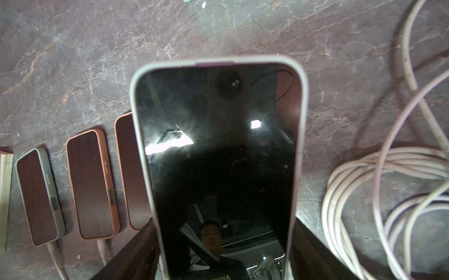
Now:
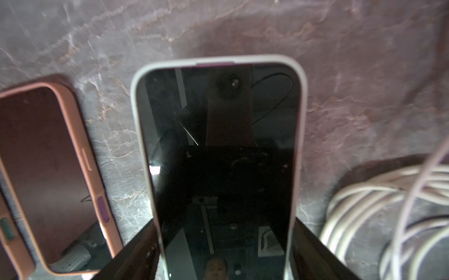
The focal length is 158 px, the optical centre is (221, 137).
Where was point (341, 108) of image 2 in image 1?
[327, 113]
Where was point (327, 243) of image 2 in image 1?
[327, 211]
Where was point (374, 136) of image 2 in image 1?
[355, 131]
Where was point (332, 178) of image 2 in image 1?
[327, 163]
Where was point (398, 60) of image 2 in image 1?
[363, 80]
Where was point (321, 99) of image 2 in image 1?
[312, 108]
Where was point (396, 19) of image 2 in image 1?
[356, 56]
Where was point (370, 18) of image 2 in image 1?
[338, 57]
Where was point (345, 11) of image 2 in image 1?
[321, 55]
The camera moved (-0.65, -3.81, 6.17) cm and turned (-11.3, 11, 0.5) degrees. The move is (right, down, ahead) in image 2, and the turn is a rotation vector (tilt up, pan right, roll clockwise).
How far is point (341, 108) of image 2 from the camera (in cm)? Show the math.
Match in image 1: (327, 113)
Lens distortion: small
With the camera's turn undone = (327, 113) rotated by (11.3, -11, -0.5) degrees = (291, 83)
Shift in x = 291 - 341 = -50 px
Pixels from centre = 291 - 221 = 70 px
Depth = (focal length * move right - pixels from centre * move ahead) / shift = (158 * (-0.65) - 70 * 6.17) / (-50) = (-102.7 - 431.9) / (-50) = -534.6 / (-50) = 10.7 cm
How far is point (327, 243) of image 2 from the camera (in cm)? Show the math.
Match in image 1: (327, 211)
Lens distortion: small, but non-square pixels can throw off triangulation
Depth: about 11.1 cm
